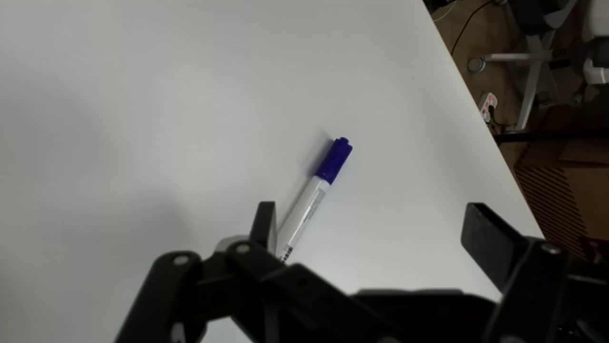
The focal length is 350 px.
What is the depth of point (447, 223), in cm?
36.9
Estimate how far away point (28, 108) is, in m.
0.18
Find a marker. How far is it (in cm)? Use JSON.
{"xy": [316, 189], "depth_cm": 27.3}
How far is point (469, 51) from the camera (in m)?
1.58
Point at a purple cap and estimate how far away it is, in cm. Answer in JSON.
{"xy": [329, 169], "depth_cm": 27.3}
